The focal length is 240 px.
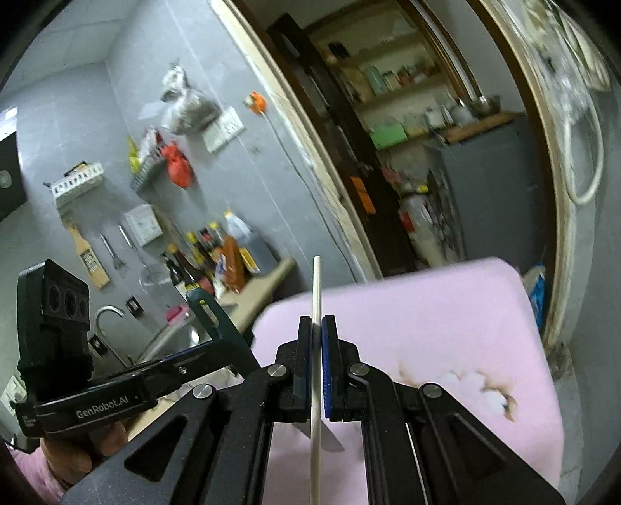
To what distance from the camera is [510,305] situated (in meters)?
0.244

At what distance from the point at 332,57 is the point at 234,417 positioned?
206.4cm

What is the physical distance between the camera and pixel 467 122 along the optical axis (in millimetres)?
814

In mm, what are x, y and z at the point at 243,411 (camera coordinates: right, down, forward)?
(-20, 44, 58)

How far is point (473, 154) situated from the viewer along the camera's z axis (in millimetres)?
708

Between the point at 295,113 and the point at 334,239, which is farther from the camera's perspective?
the point at 334,239

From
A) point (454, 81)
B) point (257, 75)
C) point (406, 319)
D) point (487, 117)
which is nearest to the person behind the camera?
point (406, 319)

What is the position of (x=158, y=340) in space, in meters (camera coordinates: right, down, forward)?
(-0.625, 0.317, 0.788)

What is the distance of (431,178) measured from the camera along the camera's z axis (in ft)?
4.411

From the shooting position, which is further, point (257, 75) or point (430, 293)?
point (257, 75)

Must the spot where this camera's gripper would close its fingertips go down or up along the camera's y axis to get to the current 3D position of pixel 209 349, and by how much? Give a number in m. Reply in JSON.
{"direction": "down", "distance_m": 0.019}

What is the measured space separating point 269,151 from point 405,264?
1.238 meters

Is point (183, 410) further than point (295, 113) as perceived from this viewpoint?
No

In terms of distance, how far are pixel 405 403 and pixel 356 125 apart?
4.993ft

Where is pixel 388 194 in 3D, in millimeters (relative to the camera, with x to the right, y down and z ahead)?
(473, -419, 1385)

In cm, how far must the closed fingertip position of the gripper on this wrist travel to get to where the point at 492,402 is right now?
22.8

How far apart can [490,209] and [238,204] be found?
1021 millimetres

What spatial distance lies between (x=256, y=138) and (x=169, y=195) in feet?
1.847

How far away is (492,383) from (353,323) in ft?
0.821

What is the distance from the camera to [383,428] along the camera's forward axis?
0.052 metres

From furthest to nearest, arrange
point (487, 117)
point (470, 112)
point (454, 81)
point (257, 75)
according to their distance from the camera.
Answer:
1. point (454, 81)
2. point (470, 112)
3. point (487, 117)
4. point (257, 75)

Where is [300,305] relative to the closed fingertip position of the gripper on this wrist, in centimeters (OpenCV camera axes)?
(-2.3, 4.9, 34.1)

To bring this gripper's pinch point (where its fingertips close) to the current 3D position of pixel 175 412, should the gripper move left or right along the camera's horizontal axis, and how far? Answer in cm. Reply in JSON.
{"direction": "left", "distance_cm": 4.2}

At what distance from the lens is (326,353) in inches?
3.57

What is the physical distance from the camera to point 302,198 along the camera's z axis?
27.85 inches

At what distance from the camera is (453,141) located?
738mm

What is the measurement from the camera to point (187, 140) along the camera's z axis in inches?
28.56
